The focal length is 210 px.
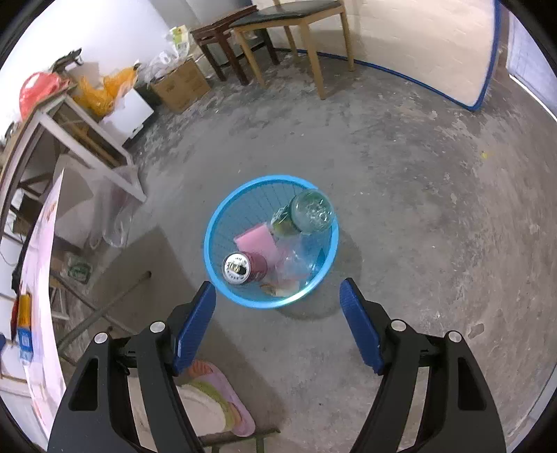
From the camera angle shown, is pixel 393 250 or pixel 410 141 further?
pixel 410 141

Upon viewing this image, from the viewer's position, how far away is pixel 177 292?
62.9 cm

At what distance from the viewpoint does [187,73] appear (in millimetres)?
945

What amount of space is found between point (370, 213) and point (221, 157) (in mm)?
592

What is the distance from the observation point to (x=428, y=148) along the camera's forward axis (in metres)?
0.546

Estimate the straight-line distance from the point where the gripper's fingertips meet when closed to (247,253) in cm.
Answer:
26.4

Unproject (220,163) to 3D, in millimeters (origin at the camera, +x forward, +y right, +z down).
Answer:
(785, -213, -262)

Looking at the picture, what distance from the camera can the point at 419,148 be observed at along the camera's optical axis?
1.827 ft

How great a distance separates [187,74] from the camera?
95.4 cm

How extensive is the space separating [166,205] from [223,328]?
548 millimetres

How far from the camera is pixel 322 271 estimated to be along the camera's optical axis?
0.299 meters

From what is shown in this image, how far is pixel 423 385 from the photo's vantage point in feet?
1.059

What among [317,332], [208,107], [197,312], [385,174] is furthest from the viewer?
[208,107]

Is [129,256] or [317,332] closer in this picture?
[317,332]

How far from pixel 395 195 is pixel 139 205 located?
3.457ft

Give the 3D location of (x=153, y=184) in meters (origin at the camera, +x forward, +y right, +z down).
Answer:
(0.899, -0.588, -0.222)

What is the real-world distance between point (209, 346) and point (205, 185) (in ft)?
1.825

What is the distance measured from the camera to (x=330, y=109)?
734 millimetres

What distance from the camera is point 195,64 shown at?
3.057 ft

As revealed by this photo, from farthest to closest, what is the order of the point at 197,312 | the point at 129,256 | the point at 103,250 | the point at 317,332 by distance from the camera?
the point at 103,250 → the point at 129,256 → the point at 317,332 → the point at 197,312

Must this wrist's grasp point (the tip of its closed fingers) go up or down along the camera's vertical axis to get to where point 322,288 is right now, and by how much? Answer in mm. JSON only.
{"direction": "down", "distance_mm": 102}

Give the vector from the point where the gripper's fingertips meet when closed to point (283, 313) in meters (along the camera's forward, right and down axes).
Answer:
(0.377, 0.019, 0.168)

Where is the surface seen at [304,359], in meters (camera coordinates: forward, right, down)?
(0.447, 0.069, 0.309)

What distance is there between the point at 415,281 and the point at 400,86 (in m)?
0.859

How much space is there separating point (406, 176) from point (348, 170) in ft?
0.594

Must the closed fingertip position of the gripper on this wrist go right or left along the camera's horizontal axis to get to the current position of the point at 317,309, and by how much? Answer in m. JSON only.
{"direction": "right", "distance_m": 0.098}

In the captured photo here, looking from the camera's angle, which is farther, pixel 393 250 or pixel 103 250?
pixel 103 250
